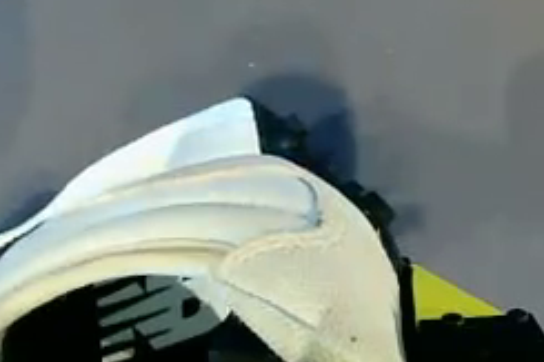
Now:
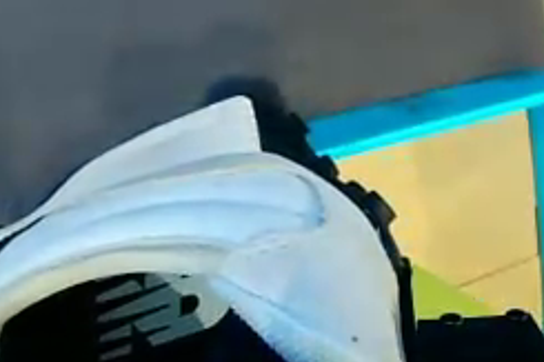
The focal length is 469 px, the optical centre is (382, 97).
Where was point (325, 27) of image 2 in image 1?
out of view
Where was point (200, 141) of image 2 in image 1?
moved
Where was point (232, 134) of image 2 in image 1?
moved
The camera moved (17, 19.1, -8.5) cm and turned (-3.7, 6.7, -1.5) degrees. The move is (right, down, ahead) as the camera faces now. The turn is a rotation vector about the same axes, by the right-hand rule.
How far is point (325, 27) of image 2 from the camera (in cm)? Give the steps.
Match in image 1: out of view, so can't triangulate
Depth by eye ≈ 41.6 cm
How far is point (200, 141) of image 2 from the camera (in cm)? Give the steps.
Match in image 1: it moved, so can't triangulate
Depth by eye ≈ 12.4 cm
